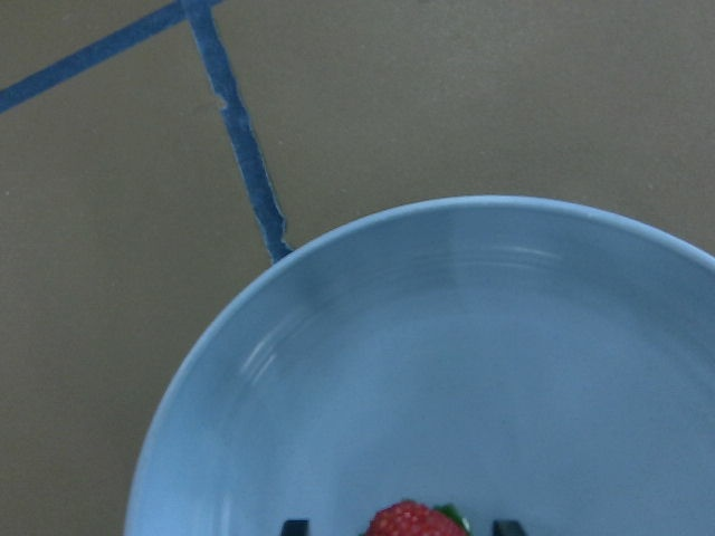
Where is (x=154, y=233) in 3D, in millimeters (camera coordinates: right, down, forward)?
(-74, -12, 187)

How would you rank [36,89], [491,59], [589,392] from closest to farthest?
[589,392] < [491,59] < [36,89]

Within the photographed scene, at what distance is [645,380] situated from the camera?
0.145 m

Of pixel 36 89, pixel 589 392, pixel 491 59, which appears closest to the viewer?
pixel 589 392

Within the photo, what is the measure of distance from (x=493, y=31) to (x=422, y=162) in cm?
5.0

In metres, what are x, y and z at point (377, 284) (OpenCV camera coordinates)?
(0.006, 0.006, 0.159)

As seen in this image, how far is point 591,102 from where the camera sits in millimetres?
163

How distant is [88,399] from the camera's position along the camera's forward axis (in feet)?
0.603

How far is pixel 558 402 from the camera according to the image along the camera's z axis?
0.149 metres

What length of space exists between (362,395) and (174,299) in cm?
7.5

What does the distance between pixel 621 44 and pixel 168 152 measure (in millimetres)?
159

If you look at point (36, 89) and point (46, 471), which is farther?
point (36, 89)

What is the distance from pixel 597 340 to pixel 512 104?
0.259 ft

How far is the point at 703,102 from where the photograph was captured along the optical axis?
0.157 m

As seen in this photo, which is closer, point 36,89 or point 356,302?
point 356,302

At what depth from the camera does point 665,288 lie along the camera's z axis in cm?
14.2

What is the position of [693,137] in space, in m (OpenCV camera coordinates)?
(0.102, -0.039, 0.156)

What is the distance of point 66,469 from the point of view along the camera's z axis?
0.182 meters

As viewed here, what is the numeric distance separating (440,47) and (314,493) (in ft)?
0.496

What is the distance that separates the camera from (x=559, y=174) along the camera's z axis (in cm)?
16.2

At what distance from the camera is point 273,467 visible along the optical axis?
160mm

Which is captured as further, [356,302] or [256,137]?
[256,137]

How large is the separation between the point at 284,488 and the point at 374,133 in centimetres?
11.9
